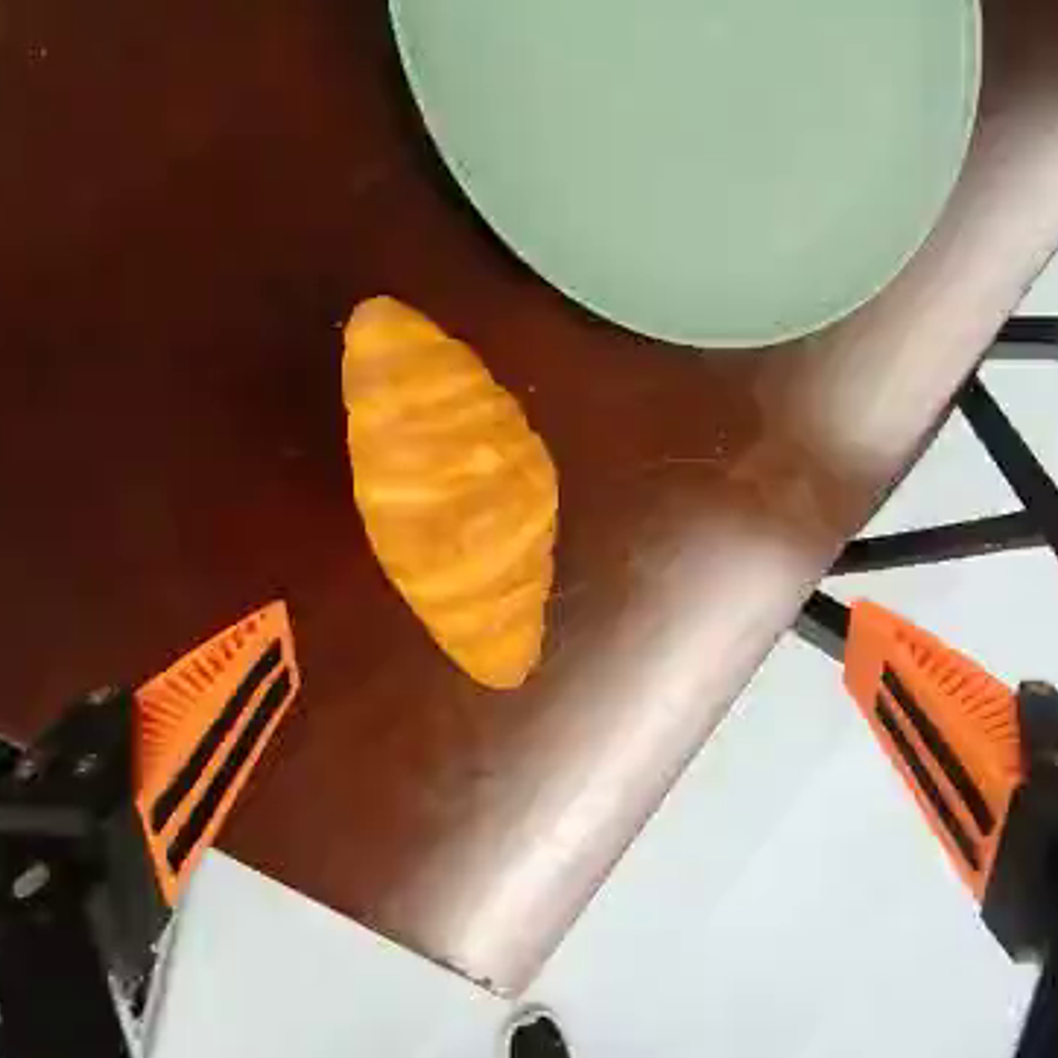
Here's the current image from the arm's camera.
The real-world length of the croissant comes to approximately 5.0 in.
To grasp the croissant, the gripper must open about 2.6 in.
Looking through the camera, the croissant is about 8.7 in away.
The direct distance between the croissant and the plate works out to 7.9 in.
